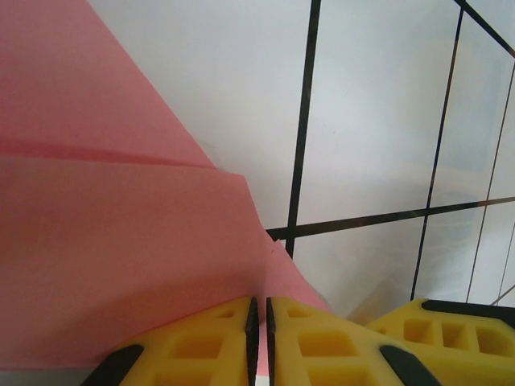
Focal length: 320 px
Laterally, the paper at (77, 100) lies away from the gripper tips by 33 mm to the left.
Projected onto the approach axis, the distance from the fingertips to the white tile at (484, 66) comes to 123 mm.
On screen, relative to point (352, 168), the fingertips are lower.
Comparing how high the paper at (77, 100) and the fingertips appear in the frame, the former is higher.
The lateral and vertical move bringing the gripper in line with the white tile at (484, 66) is 126 mm to the right and 58 mm up.
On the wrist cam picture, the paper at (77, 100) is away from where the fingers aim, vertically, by 62 mm up.
